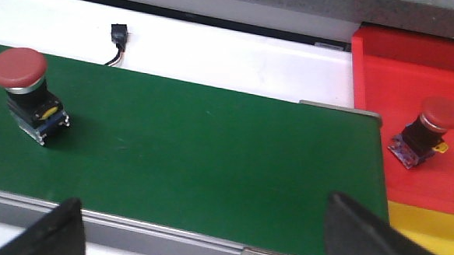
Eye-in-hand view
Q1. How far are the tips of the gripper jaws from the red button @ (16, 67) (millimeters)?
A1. It measures 209 mm.

